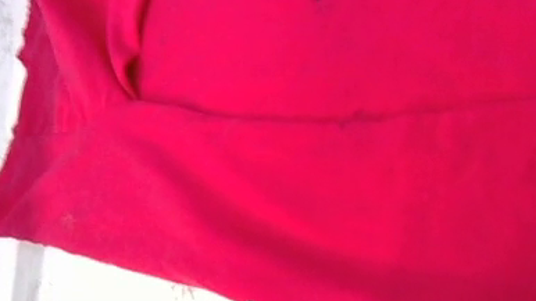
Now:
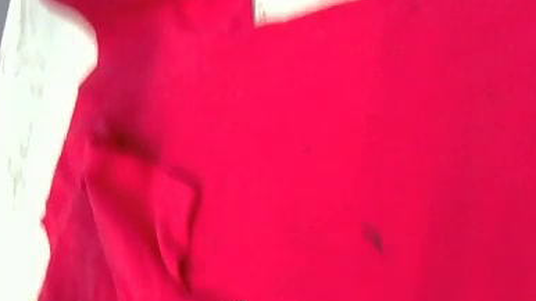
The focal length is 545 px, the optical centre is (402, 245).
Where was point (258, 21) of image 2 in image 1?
out of view
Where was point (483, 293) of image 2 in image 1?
[426, 20]
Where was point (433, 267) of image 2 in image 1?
[371, 1]
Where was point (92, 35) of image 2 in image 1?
out of view
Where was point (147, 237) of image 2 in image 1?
[100, 43]
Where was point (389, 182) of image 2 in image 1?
out of view
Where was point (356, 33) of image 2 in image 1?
out of view
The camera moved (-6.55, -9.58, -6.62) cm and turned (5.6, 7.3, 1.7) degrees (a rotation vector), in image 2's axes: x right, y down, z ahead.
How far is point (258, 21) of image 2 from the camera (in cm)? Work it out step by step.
In image 1: out of view, so can't triangulate
Estimated depth ≈ 42.2 cm
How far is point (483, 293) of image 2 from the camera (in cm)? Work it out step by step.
In image 1: (426, 20)
Lens distortion: small
Corrected for the turn = (426, 20) rotated by (-5.6, -7.3, -1.7) degrees = (351, 80)
Parallax in y = 80 - 293 = -213 px
Pixels from centre = 80 - 245 = -165 px
Depth = (focal length · move down - pixels from centre · move ahead) / parallax = (545 · (-9.58) - (-165) · (-6.62)) / (-213) = (-5221.1 - 1092.3) / (-213) = -6313.4 / (-213) = 29.6 cm
